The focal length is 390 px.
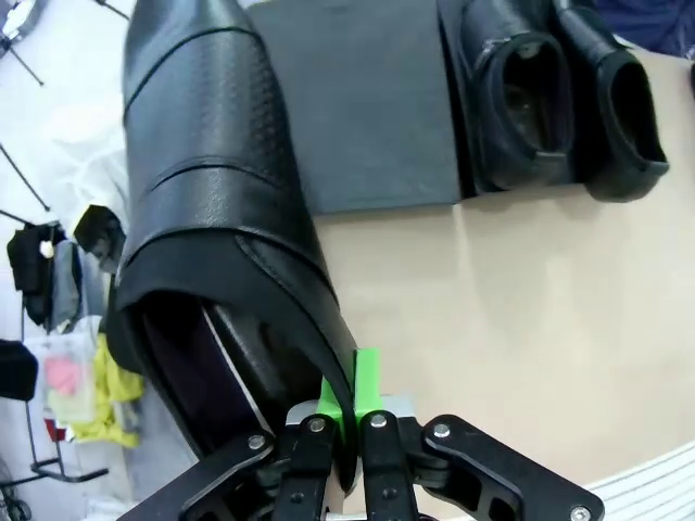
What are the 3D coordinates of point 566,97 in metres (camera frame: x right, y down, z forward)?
(0.179, -0.143, 0.275)

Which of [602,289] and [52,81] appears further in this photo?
[52,81]

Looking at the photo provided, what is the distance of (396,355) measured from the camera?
15.94 inches

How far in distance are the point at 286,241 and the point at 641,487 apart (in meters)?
0.531

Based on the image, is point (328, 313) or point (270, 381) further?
point (270, 381)

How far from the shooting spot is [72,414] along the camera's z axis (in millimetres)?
1146

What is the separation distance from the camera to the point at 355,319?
415 millimetres

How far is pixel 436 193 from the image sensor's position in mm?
363

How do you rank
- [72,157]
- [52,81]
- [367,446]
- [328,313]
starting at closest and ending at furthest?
[367,446]
[328,313]
[72,157]
[52,81]

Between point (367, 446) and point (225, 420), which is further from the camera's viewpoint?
point (225, 420)

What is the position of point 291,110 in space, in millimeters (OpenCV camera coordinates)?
(-61, -158, 371)

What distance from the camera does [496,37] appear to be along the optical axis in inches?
11.22

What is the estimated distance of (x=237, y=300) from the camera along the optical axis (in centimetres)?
10.1

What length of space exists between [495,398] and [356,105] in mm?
335

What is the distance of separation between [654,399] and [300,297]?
0.487 metres

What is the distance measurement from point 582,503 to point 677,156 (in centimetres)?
58.0

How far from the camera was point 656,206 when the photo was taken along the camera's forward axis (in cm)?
40.3

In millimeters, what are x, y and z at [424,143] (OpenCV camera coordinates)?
(69, -119, 362)

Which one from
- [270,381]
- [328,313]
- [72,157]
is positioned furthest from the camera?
[72,157]

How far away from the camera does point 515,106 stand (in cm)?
32.4

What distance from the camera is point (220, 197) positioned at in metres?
0.106

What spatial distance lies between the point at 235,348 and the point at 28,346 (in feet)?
5.656

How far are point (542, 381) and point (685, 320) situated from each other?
0.230 metres
